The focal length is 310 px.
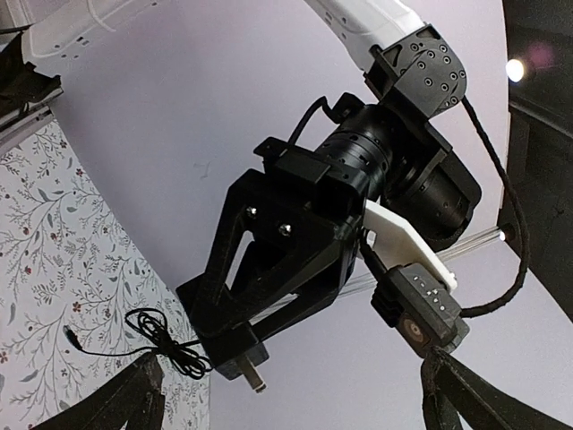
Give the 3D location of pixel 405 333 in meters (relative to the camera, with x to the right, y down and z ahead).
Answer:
(0.064, 0.066, 0.150)

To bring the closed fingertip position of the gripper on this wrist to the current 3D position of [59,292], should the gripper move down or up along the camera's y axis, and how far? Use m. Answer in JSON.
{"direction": "down", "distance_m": 0.066}

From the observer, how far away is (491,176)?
0.689m

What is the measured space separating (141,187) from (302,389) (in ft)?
1.931

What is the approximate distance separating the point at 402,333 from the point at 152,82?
0.554 m

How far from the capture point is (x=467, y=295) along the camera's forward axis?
27.35 inches

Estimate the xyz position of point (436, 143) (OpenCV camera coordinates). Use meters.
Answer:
(0.112, -0.052, 0.207)

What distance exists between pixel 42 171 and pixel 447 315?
1.809ft

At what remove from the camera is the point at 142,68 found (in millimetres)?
472

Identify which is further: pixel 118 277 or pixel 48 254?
pixel 118 277

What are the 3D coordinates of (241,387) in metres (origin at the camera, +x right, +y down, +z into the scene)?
(-0.118, 0.442, 0.684)

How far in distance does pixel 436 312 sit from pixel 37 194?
1.705 feet

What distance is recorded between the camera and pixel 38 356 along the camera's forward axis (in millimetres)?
276

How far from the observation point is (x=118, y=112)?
508 mm

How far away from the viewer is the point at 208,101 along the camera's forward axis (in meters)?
0.528

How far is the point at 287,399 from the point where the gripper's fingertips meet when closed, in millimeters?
660

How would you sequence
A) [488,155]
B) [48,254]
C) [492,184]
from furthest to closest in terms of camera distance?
1. [492,184]
2. [488,155]
3. [48,254]

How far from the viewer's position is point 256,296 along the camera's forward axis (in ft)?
0.432

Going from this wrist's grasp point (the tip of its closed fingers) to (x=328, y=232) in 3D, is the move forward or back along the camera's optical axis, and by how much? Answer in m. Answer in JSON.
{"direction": "forward", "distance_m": 0.043}

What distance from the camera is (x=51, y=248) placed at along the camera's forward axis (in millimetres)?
368

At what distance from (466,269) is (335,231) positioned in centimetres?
80.3

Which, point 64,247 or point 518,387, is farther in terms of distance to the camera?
point 518,387

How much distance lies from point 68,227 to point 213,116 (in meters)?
0.332

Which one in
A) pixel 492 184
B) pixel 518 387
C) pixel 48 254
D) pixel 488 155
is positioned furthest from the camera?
pixel 492 184

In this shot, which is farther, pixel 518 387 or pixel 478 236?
pixel 478 236

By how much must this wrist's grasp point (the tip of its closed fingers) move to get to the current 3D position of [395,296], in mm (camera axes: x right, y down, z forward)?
(53, -11, 51)

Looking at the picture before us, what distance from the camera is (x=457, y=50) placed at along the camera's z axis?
1.727ft
